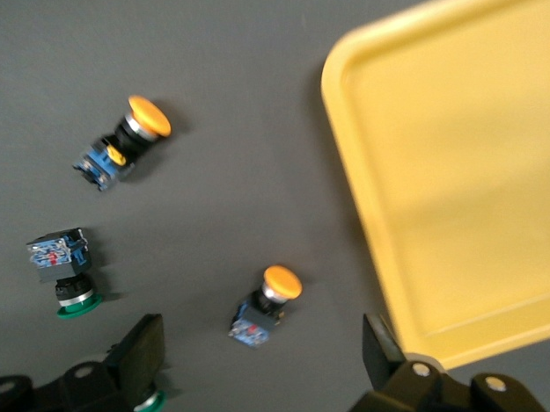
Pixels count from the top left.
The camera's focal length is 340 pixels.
From the viewpoint of this photo, the point at (187, 310) is 14.0in away.
The z-distance from the camera to the point at (312, 382) is 15.1in.
Between the point at (161, 285) and the point at (454, 222), the distance is 11.7in.
The real-world distance between the point at (220, 333) and the point at (187, 310) is approximately 1.7in.
Measured point to point, the point at (486, 195) and the point at (542, 234) are 3.0in apart.
From the viewpoint of this photo, the point at (161, 285) is 13.6in away.
